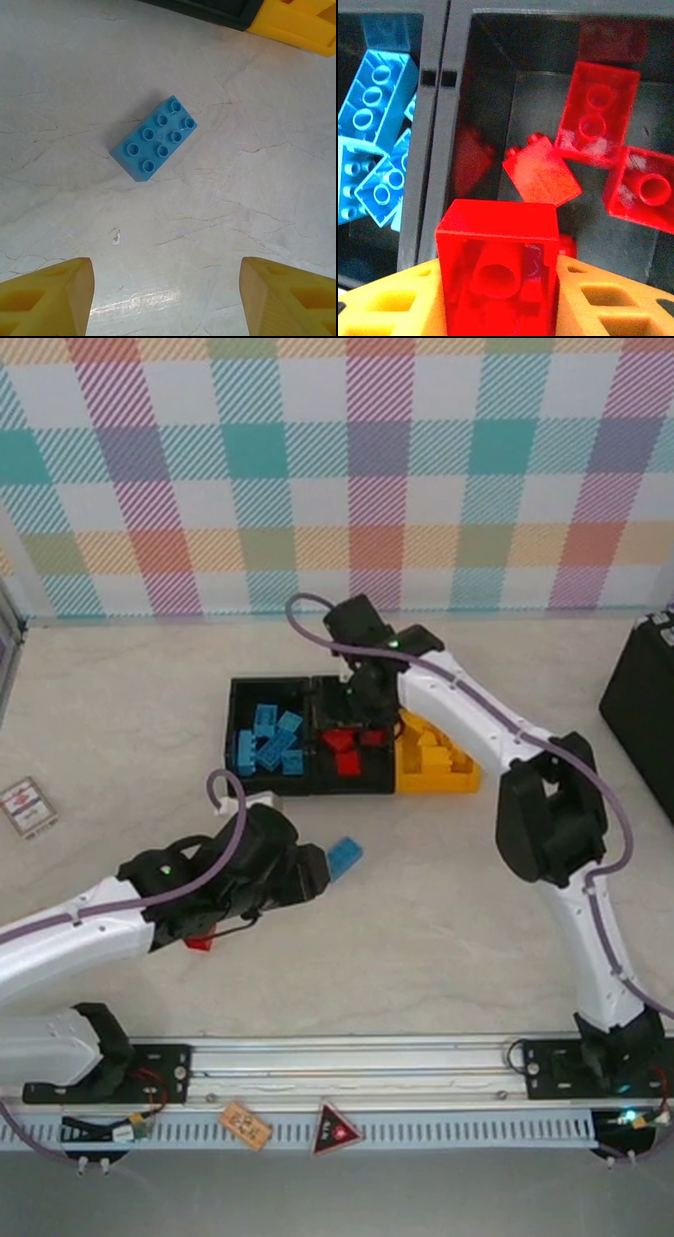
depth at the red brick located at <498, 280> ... 7.5 cm.
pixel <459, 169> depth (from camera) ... 11.7 cm.
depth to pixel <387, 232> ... 21.1 cm.
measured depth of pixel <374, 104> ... 16.5 cm.
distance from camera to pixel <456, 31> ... 10.4 cm.
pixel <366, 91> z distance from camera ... 16.8 cm.
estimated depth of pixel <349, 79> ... 19.6 cm.
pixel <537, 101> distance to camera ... 17.3 cm.
